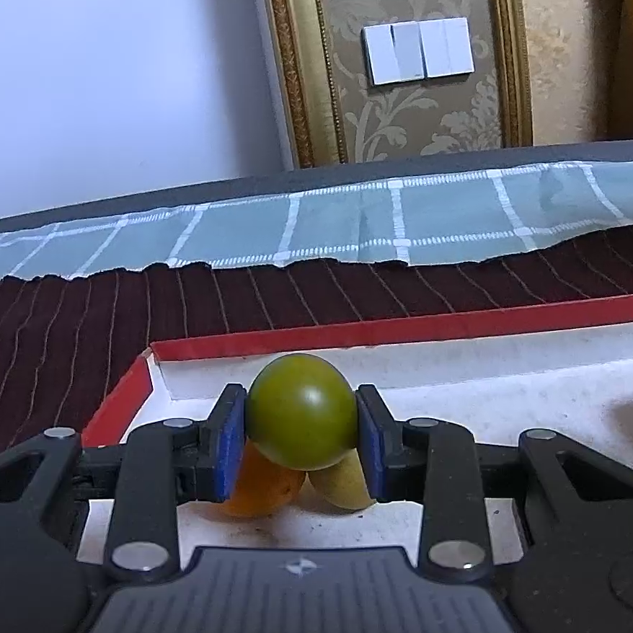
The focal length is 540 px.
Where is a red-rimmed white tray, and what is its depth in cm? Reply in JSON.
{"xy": [563, 365], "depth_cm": 22.8}
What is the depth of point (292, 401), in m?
0.136
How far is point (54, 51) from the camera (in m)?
0.744
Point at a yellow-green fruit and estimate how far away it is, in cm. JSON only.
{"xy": [339, 482], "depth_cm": 17.6}
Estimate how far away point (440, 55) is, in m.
0.759
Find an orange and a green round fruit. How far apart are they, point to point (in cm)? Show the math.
Orange: at (267, 486), depth ≈ 17.9 cm
Green round fruit: at (298, 407), depth ≈ 13.6 cm
Difference in the image plane ≈ 4.2 cm
Depth difference = 17.9 - 13.6 = 4.3 cm
Total distance = √(difference in the image plane² + depth difference²) = √(4.2² + 4.3²) = 6.0 cm
